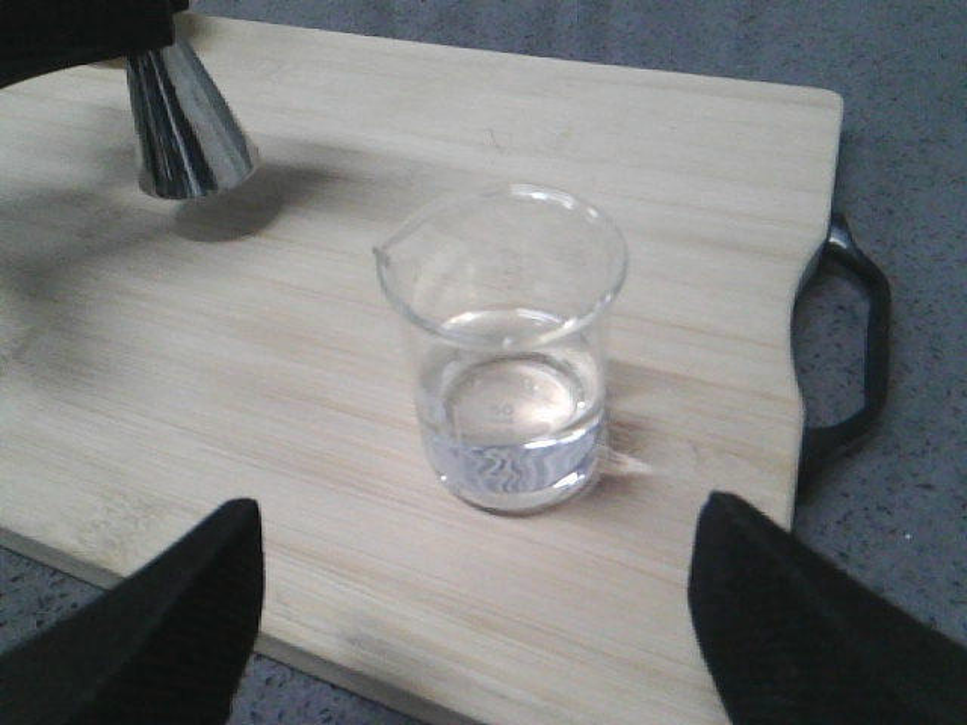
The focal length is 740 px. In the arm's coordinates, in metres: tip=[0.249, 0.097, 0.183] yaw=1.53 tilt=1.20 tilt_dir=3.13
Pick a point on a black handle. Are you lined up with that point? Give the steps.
Black handle: pixel (824, 441)
Where the gripper would land if lowered straight down: (517, 678)
Gap right in the image ≈ 0.081 m
Gap up in the image ≈ 0.056 m
Image right, in the arm's axes = (cos(yaw), sin(yaw)) = (cos(1.53), sin(1.53)) = (0.041, 0.999)
Image up, in the arm's axes = (-sin(yaw), cos(yaw)) = (-0.999, 0.041)
Move = gap right × image right + gap up × image up = 0.081 × (0.041, 0.999) + 0.056 × (-0.999, 0.041) = (-0.053, 0.083) m
New position = tip + move = (0.249, 0.097) + (-0.053, 0.083) = (0.196, 0.180) m
Distance to move = √((-0.053)² + 0.083²) = 0.098 m
Lined up (within 0.02 m)? 0.098 ≥ 0.02, so no
